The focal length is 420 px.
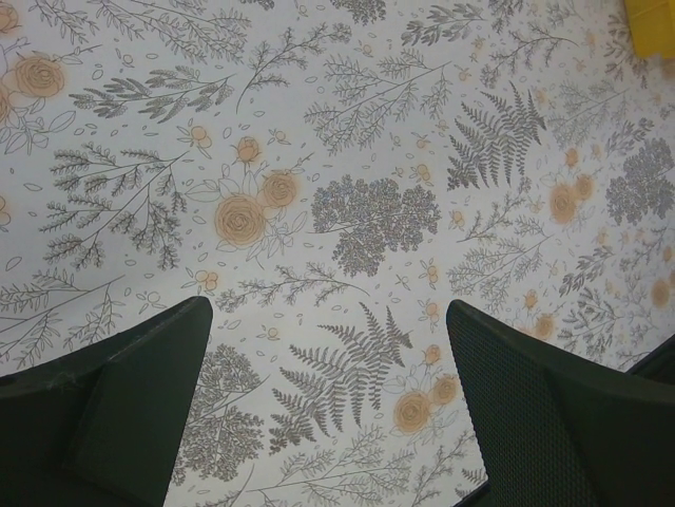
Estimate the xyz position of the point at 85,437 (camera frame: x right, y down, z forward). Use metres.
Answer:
(-0.045, 0.033, 0.076)

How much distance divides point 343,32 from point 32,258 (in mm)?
297

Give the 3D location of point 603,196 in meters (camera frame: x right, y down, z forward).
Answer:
(0.332, -0.073, 0.495)

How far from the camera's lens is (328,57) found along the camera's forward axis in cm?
35.0

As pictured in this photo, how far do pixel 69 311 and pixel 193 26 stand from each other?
8.79 inches

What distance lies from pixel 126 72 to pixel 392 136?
0.220m

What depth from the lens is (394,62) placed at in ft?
1.233

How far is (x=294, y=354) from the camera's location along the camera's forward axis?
0.341m

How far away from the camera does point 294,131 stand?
1.112 ft

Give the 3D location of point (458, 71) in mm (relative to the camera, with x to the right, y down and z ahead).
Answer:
(127, -183, 405)

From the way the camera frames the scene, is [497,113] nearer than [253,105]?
No

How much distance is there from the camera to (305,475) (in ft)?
1.135

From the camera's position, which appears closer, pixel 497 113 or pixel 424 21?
pixel 424 21

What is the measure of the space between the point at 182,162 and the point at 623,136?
0.523 m

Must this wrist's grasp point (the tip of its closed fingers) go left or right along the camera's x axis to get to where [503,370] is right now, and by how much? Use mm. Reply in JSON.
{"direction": "right", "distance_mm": 44}

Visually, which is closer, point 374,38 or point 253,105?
point 253,105

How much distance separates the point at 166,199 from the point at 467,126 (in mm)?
293

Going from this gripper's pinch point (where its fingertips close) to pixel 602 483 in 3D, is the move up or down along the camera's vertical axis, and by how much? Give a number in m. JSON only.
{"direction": "down", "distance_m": 0.019}

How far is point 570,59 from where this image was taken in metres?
0.469

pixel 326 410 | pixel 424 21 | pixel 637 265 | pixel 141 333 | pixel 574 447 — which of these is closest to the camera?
pixel 574 447

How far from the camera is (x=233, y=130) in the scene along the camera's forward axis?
0.319m

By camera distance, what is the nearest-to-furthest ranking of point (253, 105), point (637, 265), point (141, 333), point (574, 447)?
point (574, 447), point (141, 333), point (253, 105), point (637, 265)

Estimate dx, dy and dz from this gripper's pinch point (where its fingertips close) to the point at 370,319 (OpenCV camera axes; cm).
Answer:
(3.8, 3.7, 22.0)

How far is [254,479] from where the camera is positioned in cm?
32.9

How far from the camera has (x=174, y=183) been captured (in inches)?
11.91

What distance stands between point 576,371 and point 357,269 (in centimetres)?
28.2

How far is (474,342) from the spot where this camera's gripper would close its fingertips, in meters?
0.053
